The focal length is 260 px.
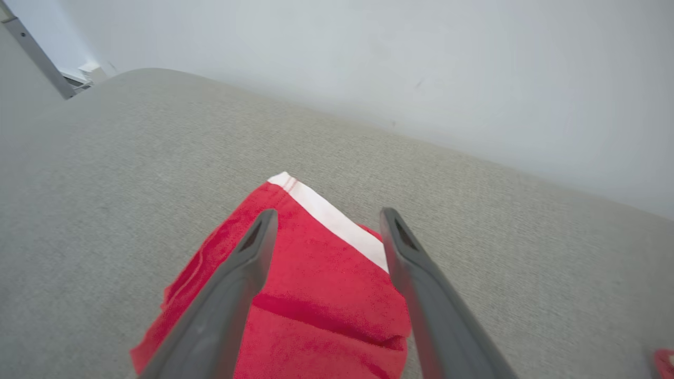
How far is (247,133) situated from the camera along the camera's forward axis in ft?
1.098

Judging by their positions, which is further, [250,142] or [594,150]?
[594,150]

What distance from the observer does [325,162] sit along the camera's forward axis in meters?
0.302

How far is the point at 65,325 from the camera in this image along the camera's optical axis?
203 mm

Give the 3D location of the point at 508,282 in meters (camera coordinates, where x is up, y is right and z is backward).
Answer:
(-0.060, 0.144, -0.213)

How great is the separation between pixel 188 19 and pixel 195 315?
0.740 m

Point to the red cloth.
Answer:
(316, 295)

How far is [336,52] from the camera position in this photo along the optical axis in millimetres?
473

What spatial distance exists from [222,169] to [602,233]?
1.329 ft

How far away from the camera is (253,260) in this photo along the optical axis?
3.28 inches

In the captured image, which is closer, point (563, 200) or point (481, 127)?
point (563, 200)

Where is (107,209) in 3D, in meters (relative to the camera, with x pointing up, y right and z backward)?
(0.001, -0.241, -0.263)

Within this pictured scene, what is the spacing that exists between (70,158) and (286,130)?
278mm

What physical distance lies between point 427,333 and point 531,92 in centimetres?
46.7

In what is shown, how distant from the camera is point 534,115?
39.9 cm

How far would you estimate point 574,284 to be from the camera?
21.2 centimetres

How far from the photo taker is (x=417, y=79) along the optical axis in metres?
0.444

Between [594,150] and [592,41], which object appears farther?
[594,150]
